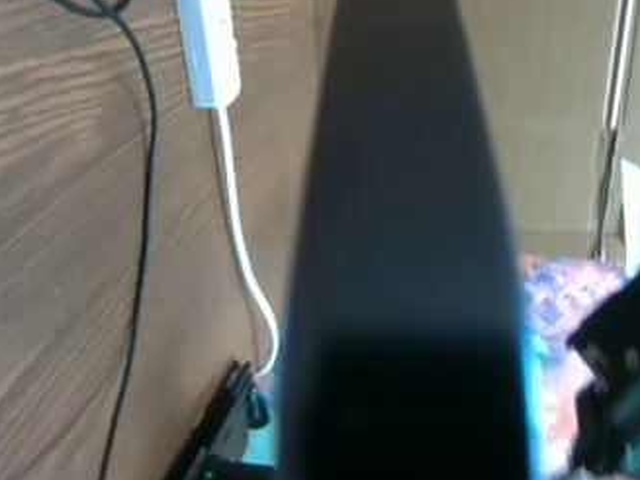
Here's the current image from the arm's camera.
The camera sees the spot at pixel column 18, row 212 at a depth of 38.9cm.
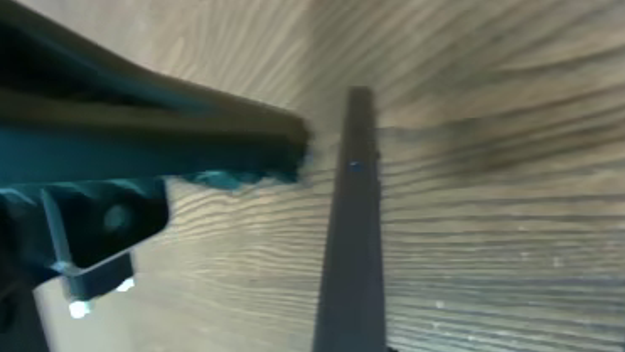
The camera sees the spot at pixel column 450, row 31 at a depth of 19.8cm.
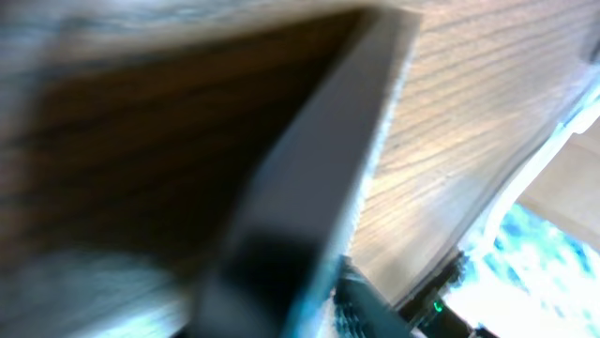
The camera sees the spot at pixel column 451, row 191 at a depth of 22.1cm.
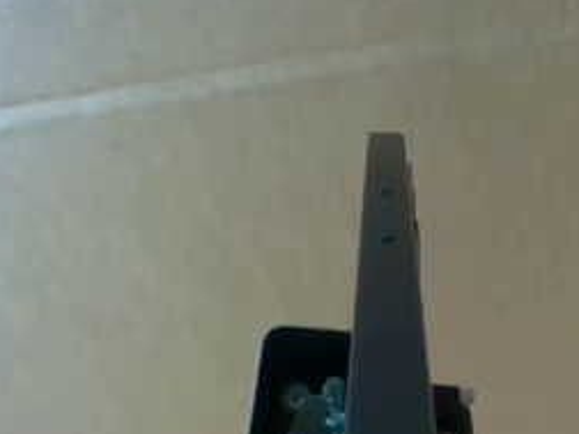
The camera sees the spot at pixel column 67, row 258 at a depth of 55.6cm.
